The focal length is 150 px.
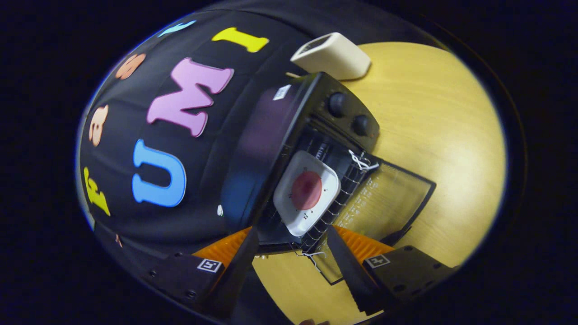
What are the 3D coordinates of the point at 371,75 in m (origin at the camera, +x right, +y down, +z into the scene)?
(0.222, -0.301, 0.289)

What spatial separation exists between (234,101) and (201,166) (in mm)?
357

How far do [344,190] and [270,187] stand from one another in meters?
0.138

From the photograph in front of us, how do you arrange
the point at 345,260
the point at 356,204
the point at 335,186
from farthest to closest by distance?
the point at 356,204 > the point at 335,186 > the point at 345,260

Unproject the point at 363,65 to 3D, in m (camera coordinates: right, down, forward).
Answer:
(0.187, -0.311, 0.262)

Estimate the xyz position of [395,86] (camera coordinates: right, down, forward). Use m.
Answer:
(0.245, -0.224, 0.235)

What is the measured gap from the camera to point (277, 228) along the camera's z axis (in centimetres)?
29.4

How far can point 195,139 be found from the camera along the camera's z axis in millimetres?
525

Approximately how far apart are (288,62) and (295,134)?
713 millimetres

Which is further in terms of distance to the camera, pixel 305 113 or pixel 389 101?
pixel 389 101

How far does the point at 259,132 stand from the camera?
0.738 feet

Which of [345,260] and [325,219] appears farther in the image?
[325,219]

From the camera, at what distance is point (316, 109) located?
0.164 metres

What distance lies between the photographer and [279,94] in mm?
219

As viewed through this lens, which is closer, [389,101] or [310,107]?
[310,107]

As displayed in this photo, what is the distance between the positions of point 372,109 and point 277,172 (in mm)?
291

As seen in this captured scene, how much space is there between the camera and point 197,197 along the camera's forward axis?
0.598 metres

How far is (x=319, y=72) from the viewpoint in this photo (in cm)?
15.1

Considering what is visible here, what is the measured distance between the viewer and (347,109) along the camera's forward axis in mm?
176

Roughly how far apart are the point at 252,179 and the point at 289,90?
0.521 ft

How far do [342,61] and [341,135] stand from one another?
0.270 m

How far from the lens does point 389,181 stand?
22.7 centimetres

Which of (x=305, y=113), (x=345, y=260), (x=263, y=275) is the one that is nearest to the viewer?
(x=345, y=260)
